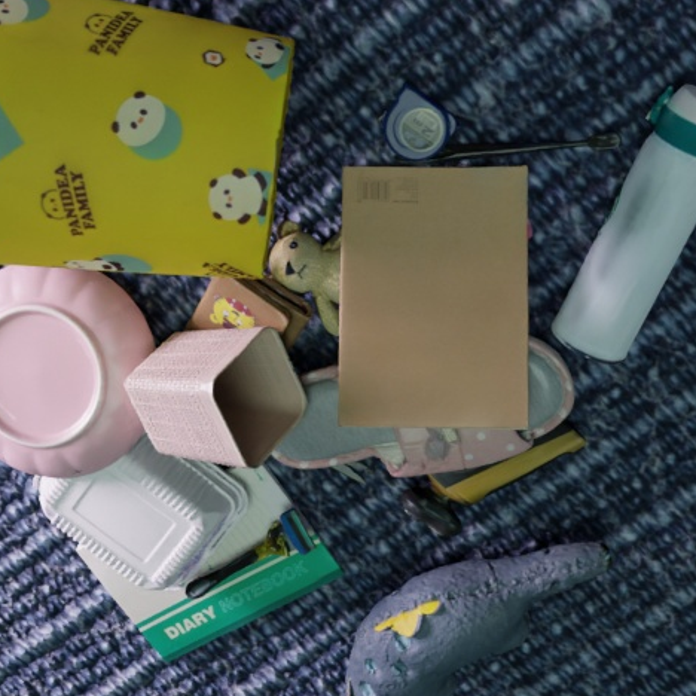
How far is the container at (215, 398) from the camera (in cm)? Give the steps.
Edges: (126, 392), (305, 393)
Actual size ≈ 14.5 cm
Size in the image = √((305 − 126)² + (393 − 392)²) = 179 px
Focal length ≈ 1360 px
Distance from the camera = focal length × actual size ÷ size in the image = 1360 × 14.5 ÷ 179 = 110.2 cm
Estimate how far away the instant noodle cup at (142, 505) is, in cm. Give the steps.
Edges: (42, 478), (184, 584)
Actual size ≈ 15.9 cm
Size in the image = √((184 − 42)² + (584 − 478)²) = 177 px
Distance from the camera = focal length × actual size ÷ size in the image = 1360 × 15.9 ÷ 177 = 122.2 cm
